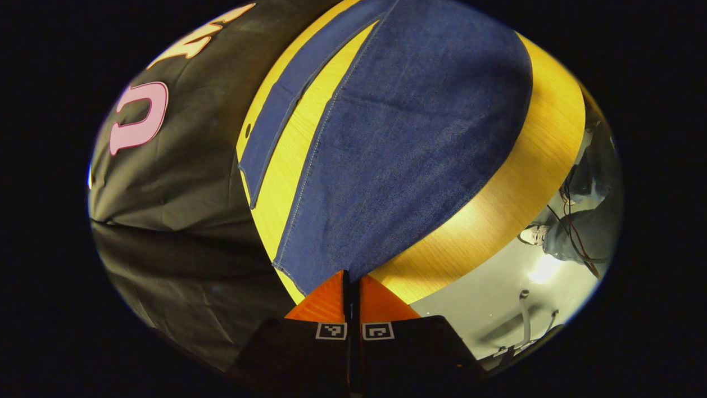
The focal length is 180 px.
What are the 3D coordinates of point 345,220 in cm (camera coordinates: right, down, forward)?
(-0.7, 2.4, 17.5)

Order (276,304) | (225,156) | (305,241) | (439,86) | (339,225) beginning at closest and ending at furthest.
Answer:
(439,86) < (339,225) < (305,241) < (276,304) < (225,156)

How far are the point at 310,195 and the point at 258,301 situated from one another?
60.7 cm

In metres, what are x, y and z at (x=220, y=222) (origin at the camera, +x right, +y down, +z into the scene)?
(-0.706, 0.140, 0.755)

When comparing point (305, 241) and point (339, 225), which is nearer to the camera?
point (339, 225)

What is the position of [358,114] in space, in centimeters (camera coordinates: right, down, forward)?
(0.5, -9.8, 16.6)

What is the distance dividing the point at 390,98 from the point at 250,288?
2.509 ft

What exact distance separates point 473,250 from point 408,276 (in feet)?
0.201

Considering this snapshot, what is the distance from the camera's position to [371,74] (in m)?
0.151

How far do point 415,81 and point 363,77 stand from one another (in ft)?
0.229

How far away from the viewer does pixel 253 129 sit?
1.415 feet

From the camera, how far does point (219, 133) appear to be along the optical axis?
546 mm

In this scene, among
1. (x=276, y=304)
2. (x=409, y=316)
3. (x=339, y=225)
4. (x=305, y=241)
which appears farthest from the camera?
(x=276, y=304)

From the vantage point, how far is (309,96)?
24.9cm

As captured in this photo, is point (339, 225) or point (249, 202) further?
point (249, 202)

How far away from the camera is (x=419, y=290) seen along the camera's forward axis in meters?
0.128

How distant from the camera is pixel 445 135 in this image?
0.349 ft

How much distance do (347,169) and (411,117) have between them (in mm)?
83

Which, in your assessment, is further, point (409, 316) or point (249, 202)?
point (249, 202)

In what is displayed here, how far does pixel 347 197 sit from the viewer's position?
0.174 m

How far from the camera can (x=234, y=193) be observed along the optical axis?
0.817 metres

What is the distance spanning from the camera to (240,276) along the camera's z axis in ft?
1.810

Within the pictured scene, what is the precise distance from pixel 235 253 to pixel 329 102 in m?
0.779
